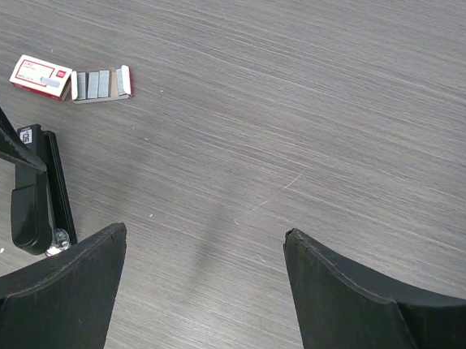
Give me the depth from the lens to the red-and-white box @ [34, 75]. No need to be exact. 38 centimeters.
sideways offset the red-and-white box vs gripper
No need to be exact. 21 centimeters to the left.
